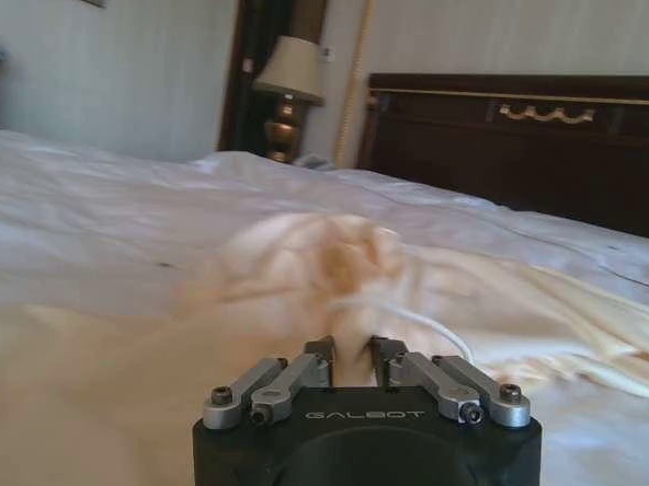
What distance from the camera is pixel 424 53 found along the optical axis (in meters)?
2.170

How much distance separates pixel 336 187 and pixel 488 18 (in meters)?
1.366

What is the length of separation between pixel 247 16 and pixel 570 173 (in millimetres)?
2923

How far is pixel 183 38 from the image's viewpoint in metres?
3.379

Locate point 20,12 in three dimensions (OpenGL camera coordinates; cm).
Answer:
(-189.8, 144.0, -272.7)

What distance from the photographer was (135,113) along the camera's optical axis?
10.855ft

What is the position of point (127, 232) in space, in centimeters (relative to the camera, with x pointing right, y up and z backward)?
(-24.6, 1.3, -54.1)

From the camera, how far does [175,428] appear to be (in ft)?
0.624

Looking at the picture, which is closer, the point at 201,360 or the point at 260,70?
the point at 201,360

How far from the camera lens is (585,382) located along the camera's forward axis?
0.377m

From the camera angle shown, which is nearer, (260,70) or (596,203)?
(596,203)

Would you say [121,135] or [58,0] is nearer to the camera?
[58,0]

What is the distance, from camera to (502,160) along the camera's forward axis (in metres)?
1.811

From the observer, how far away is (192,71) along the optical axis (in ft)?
11.447

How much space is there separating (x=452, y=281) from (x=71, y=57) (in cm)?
339.7

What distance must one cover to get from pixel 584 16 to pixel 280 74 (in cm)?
150.0

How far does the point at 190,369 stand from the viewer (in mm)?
226

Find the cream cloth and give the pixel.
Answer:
[338, 262]
